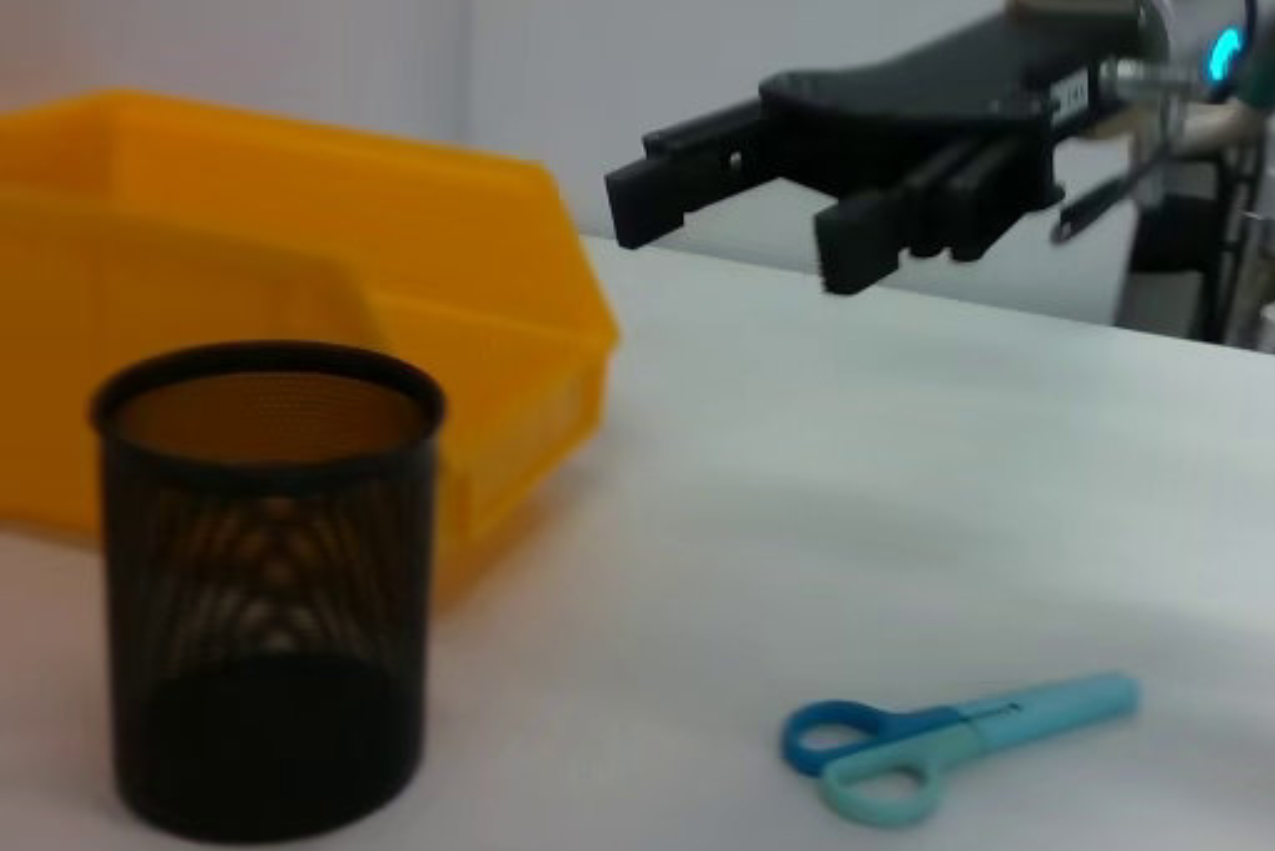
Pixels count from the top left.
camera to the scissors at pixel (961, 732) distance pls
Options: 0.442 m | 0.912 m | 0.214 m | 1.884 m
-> 0.442 m
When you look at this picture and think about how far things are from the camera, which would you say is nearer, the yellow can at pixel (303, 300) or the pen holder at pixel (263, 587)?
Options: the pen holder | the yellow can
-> the pen holder
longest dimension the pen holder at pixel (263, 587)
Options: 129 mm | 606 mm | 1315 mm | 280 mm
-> 129 mm
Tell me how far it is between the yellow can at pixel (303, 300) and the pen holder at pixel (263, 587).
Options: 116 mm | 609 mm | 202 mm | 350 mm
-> 116 mm
